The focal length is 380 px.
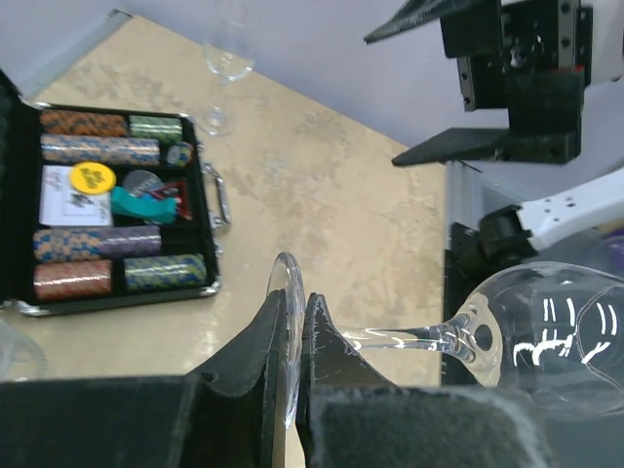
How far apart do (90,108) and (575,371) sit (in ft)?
1.999

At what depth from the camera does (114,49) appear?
2.144 ft

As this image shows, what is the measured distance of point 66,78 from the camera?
584 millimetres

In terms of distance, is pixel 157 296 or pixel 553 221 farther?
pixel 553 221

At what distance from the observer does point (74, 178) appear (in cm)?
46.9

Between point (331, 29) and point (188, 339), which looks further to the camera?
point (331, 29)

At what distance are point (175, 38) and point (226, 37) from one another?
0.253 m

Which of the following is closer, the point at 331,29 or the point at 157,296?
the point at 157,296

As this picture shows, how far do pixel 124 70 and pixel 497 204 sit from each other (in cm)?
78.0

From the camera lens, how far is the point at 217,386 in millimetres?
65

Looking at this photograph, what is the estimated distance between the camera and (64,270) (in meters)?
0.401

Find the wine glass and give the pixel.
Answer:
(545, 341)

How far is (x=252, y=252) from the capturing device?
549 millimetres

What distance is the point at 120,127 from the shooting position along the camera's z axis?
524mm

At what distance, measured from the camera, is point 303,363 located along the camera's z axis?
0.270 ft

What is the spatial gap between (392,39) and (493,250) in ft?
1.353

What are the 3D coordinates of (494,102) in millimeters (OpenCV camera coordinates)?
(144, -109, 307)

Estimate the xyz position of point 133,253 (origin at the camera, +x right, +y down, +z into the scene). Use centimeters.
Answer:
(-21.9, 2.0, 44.6)
